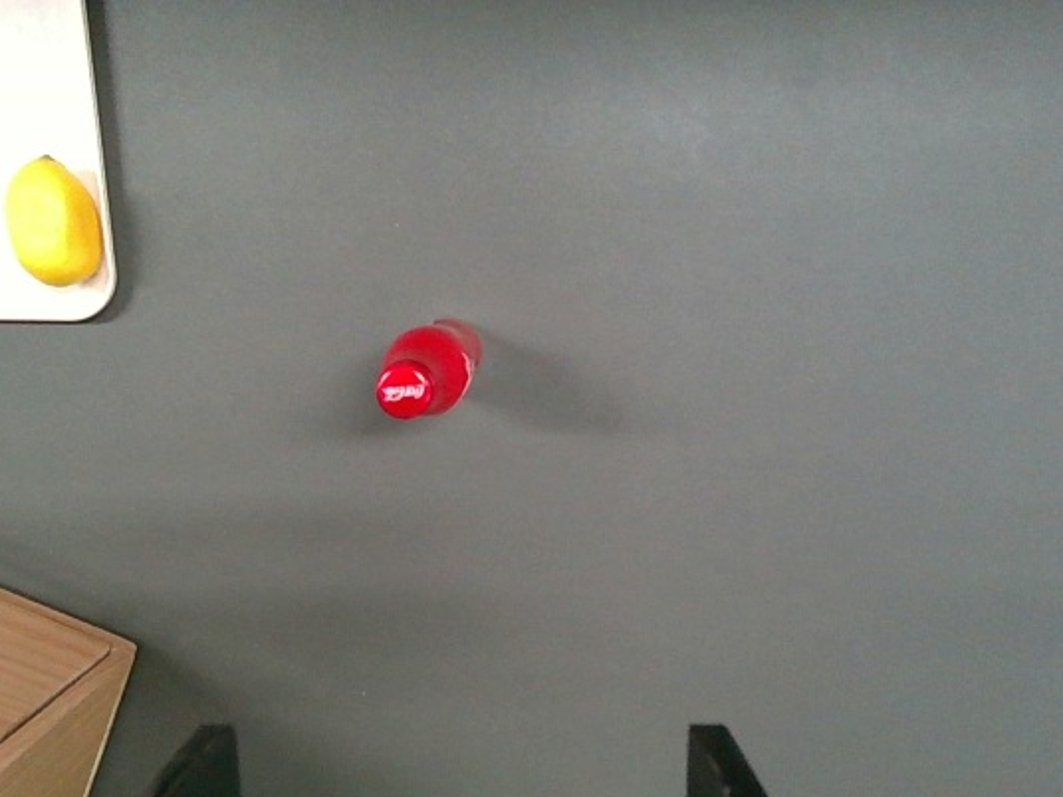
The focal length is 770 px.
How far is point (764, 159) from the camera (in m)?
0.520
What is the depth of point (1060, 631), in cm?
60.5
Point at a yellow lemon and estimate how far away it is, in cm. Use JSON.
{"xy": [50, 213], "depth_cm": 49.7}
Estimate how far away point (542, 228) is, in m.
0.535
